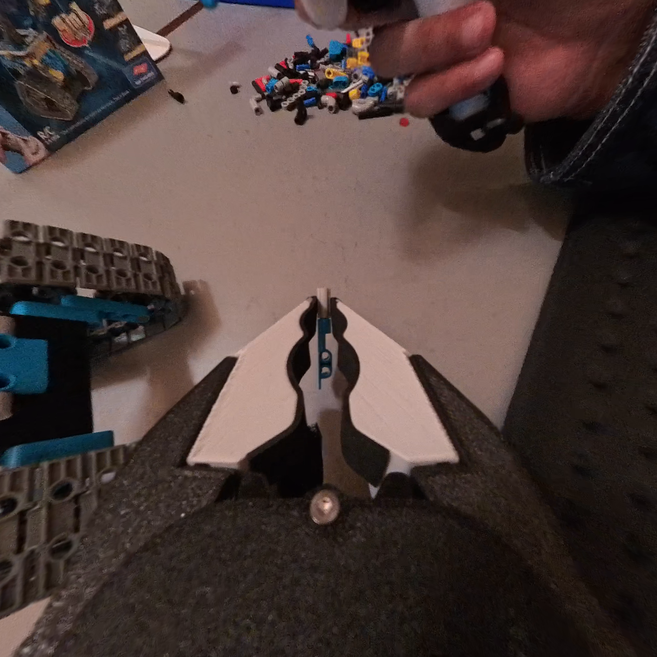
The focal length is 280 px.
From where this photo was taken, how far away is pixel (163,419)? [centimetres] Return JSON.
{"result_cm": 7.3}
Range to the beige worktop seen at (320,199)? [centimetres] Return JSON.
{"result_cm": 22.5}
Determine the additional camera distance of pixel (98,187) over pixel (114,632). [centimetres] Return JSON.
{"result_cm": 21.4}
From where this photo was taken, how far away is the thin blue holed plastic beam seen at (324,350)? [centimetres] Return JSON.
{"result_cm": 14.7}
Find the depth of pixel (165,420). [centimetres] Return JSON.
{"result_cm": 7.2}
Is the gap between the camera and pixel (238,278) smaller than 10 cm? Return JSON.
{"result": false}
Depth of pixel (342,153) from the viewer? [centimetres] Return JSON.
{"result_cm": 24.3}
